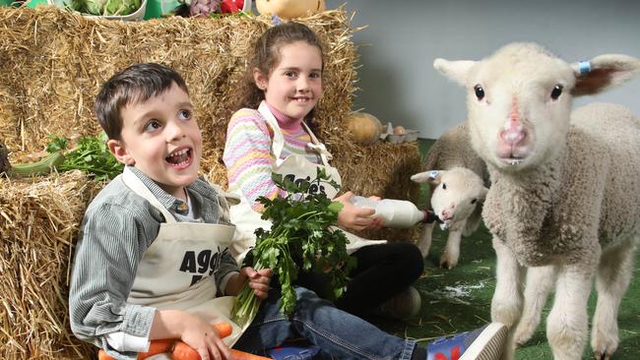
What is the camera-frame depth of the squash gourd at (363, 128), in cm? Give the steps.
Opposite edges: (347, 128), (382, 128)
Real size across the line of sight ≈ 20.8 cm
Size in pixels = 382 − 347 = 35 px
Focal length ≈ 650 px
Distance from the camera = focal length × real size / size in pixels = 650 × 20.8 / 35 = 386.3 cm
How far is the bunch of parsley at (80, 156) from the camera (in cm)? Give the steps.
Opposite edges: (47, 144), (122, 167)
Real size across the line of sight ≈ 29.6 cm
Size in pixels = √((122 − 47)² + (167 − 144)²) = 78 px
Distance from the camera = focal length × real size / size in pixels = 650 × 29.6 / 78 = 246.7 cm
